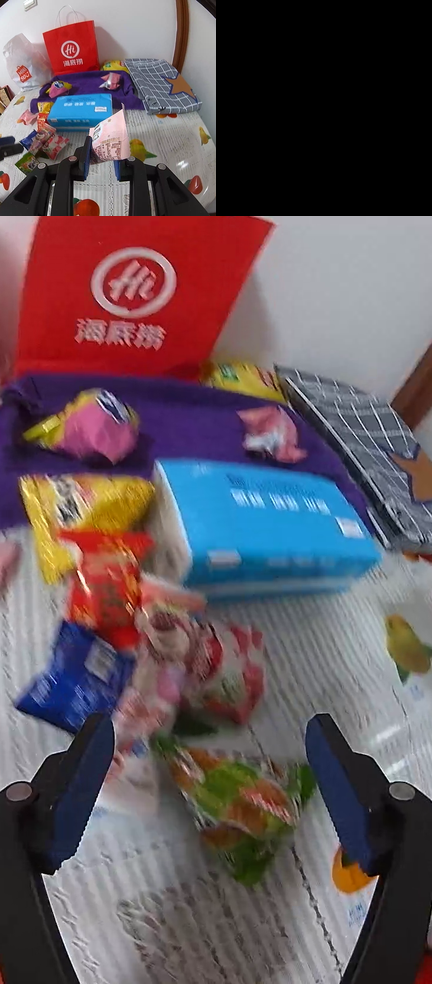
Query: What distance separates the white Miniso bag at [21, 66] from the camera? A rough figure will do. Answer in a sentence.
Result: Its depth is about 333 millimeters.
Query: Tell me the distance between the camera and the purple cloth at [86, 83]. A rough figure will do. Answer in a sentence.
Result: It's roughly 425 millimeters from the lens.
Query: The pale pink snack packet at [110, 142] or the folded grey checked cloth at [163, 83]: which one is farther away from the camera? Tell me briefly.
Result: The folded grey checked cloth, by depth.
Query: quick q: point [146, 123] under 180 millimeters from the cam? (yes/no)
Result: No
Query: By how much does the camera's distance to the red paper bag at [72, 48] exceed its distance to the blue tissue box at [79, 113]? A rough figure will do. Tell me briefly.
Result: By about 146 millimeters.
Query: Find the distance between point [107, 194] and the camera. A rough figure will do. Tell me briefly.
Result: Roughly 138 millimeters.
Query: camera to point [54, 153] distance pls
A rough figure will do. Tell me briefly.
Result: Approximately 186 millimeters.
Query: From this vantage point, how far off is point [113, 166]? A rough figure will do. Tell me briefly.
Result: Approximately 180 millimeters.
